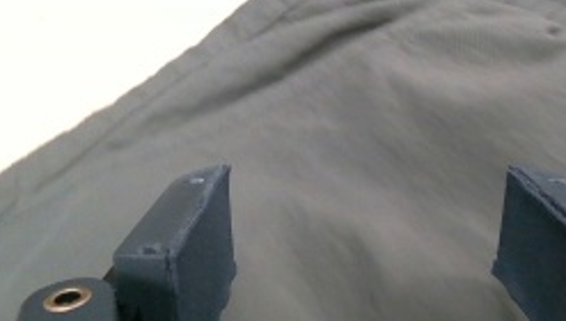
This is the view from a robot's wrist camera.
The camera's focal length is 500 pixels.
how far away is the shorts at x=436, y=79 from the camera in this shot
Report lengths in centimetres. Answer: 15.2 cm
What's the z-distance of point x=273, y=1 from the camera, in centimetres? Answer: 18.7 cm
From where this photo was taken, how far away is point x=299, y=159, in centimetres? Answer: 15.0 cm
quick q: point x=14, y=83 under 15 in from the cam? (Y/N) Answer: Y
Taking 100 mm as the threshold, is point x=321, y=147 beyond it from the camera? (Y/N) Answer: Y
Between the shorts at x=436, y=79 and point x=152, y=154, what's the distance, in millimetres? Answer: 92 mm
